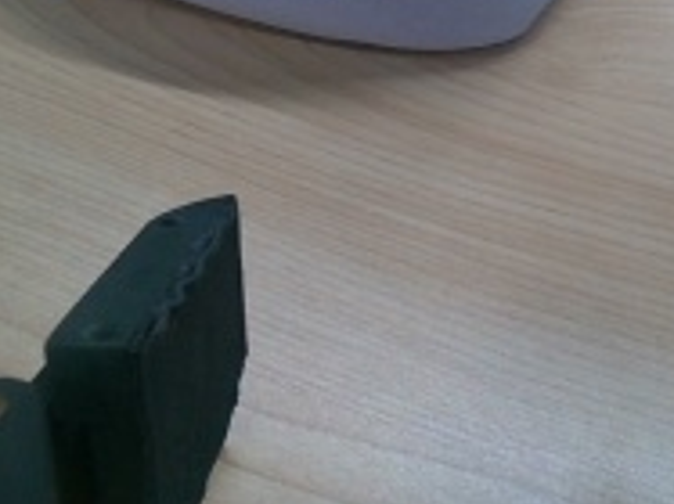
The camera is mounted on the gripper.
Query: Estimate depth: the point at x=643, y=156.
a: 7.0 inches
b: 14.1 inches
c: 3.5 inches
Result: a
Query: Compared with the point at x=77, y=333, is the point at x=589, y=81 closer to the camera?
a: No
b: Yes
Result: a
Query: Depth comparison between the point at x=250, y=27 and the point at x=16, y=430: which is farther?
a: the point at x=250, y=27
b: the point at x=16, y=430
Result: a
